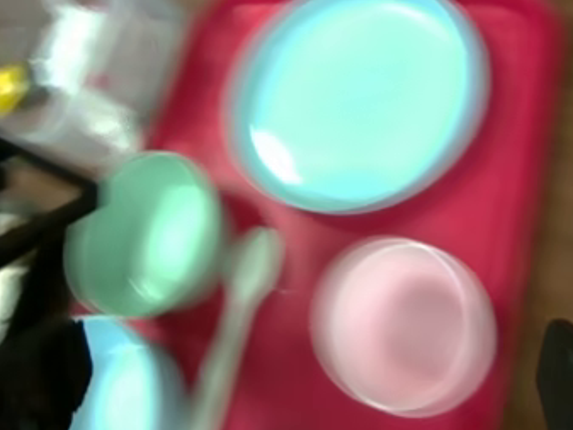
Question: How far should the hand move laterally to line up with the blue bowl @ <356, 99>?
Answer: 34 mm to the right

Question: Measured only along the gripper's pointing direction, how far away from the fingertips is the red tray @ <470, 216>?
Answer: 221 mm

Question: In this picture, the red tray @ <470, 216> is left of the gripper or right?
Answer: right

Question: find the forward offset of the blue bowl @ <356, 99> from the fingertips along the gripper's pointing direction
Answer: 312 mm

Question: 400 mm forward along the gripper axis — would that still leave it short of the pink cup @ <405, 330>?
Answer: no

Question: Is the pink cup @ <405, 330> on the gripper's right or left side?
Answer: right

